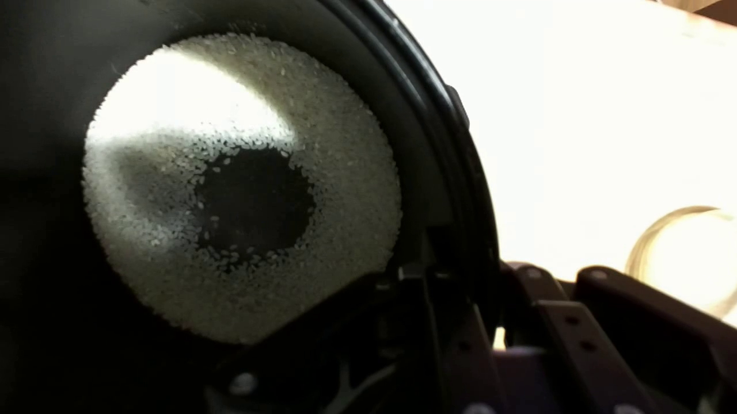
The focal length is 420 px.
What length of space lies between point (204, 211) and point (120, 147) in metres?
0.048

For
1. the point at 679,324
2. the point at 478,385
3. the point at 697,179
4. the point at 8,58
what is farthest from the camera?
the point at 697,179

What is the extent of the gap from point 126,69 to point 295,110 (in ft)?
0.252

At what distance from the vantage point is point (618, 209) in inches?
17.34

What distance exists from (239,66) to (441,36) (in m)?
0.256

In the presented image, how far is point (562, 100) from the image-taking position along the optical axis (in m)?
0.414

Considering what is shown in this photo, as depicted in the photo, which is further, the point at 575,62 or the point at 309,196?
the point at 575,62

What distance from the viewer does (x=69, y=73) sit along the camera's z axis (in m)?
0.177

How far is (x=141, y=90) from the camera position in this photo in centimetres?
19.4

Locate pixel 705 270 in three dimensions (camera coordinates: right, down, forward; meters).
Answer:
(0.363, 0.069, 0.461)

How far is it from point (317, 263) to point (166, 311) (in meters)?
0.085

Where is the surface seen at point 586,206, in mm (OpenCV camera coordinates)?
(222, -1, 438)

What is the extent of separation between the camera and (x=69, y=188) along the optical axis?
201mm

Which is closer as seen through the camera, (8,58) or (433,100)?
(433,100)

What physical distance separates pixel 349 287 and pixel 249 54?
4.74 inches

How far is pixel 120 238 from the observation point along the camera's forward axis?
0.214 meters

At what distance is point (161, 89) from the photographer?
7.63 inches

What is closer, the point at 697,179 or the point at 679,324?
the point at 679,324

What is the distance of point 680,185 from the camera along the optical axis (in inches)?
17.28

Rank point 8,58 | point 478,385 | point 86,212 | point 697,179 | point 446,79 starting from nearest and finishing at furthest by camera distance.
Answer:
1. point 478,385
2. point 8,58
3. point 86,212
4. point 446,79
5. point 697,179

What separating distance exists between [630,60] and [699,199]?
167mm

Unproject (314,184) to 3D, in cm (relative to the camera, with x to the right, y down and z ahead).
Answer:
(-2.9, -1.1, 21.0)

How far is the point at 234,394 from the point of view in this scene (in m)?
0.081
